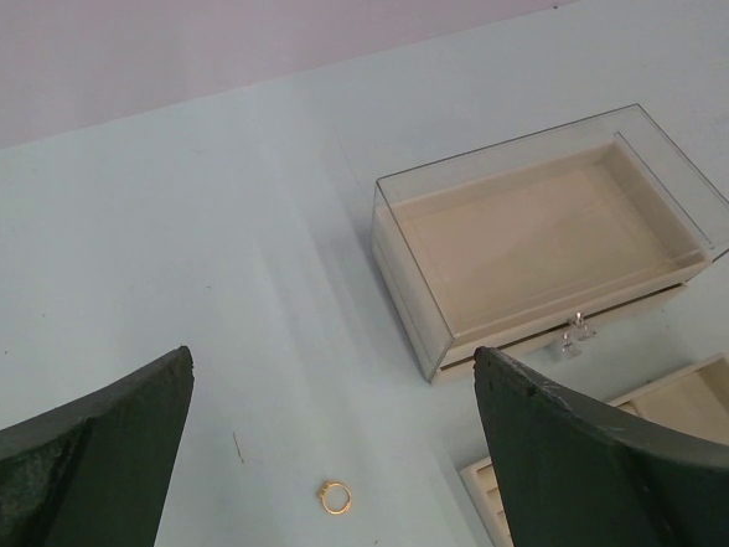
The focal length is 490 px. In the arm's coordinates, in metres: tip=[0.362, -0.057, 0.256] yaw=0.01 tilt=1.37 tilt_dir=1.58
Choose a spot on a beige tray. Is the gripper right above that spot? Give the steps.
Beige tray: pixel (686, 402)
Spot straight below the gripper: (344, 476)
Gap right in the picture ≈ 0.274 m
Gap up in the picture ≈ 0.051 m
Picture right, in the arm's axes = (cos(yaw), sin(yaw)) = (cos(0.01), sin(0.01)) = (1.000, 0.010)
Picture up, in the arm's axes = (-sin(yaw), cos(yaw)) = (-0.010, 1.000)
Move = gap right × picture right + gap up × picture up = 0.274 × (1.000, 0.010) + 0.051 × (-0.010, 1.000) = (0.273, 0.054) m
Goal = tip + move = (0.362, -0.057) + (0.273, 0.054) = (0.635, -0.003) m
Length of the move = √(0.273² + 0.054²) = 0.278 m
Lined up (within 0.02 m)? 0.278 ≥ 0.02, so no
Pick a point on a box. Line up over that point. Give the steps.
Box: pixel (589, 217)
Spot straight below the gripper: (344, 476)
Gap right in the picture ≈ 0.215 m
Gap up in the picture ≈ 0.202 m
Picture right, in the arm's axes = (cos(yaw), sin(yaw)) = (cos(0.01), sin(0.01)) = (1.000, 0.010)
Picture up, in the arm's axes = (-sin(yaw), cos(yaw)) = (-0.010, 1.000)
Move = gap right × picture right + gap up × picture up = 0.215 × (1.000, 0.010) + 0.202 × (-0.010, 1.000) = (0.213, 0.204) m
Goal = tip + move = (0.362, -0.057) + (0.213, 0.204) = (0.575, 0.147) m
Length of the move = √(0.213² + 0.204²) = 0.295 m
Lined up already (within 0.02 m)? 0.295 ≥ 0.02, so no
